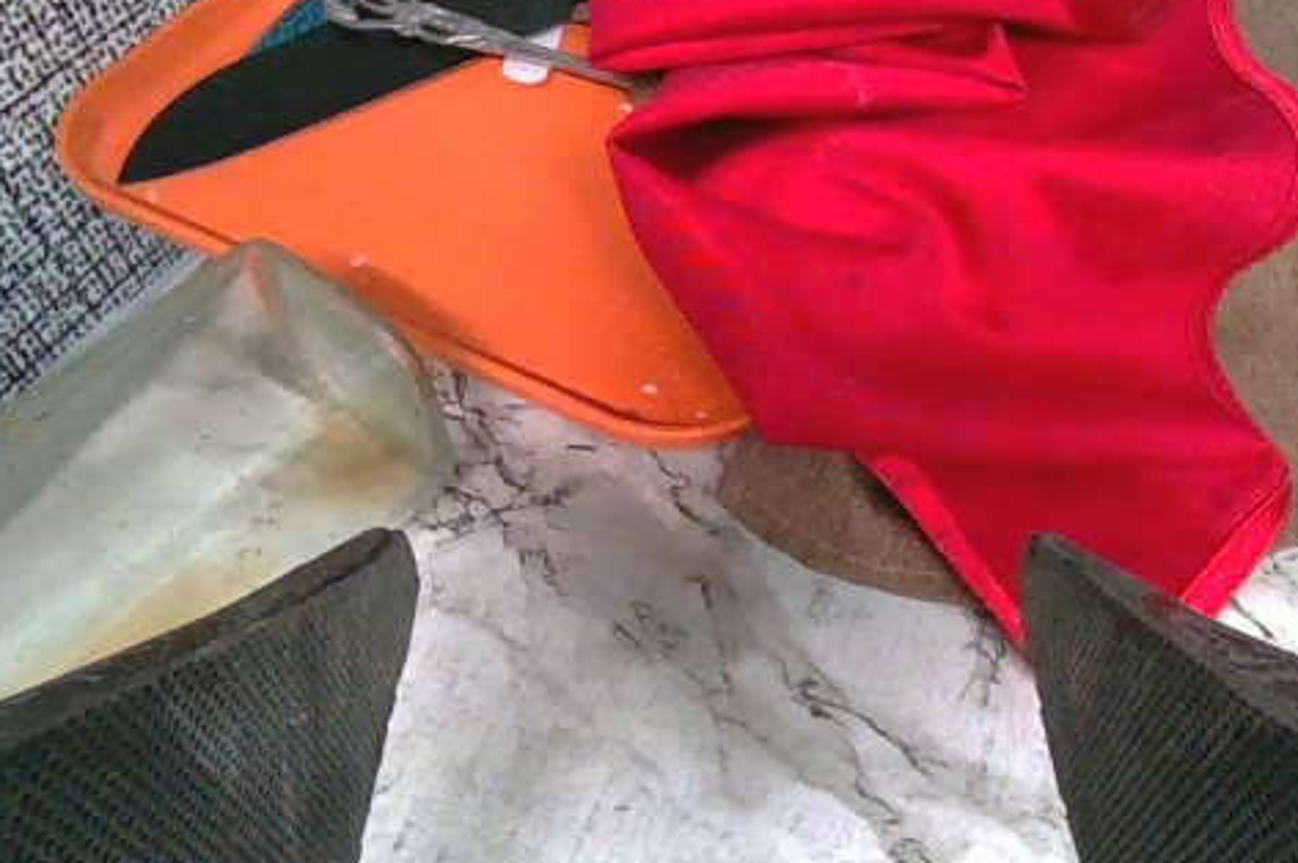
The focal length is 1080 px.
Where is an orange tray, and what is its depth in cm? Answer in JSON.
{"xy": [457, 199], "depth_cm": 29.3}
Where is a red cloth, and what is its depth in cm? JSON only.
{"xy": [963, 152], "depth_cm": 23.5}
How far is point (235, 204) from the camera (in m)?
0.291
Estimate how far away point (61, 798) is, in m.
0.073
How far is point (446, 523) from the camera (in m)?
0.241
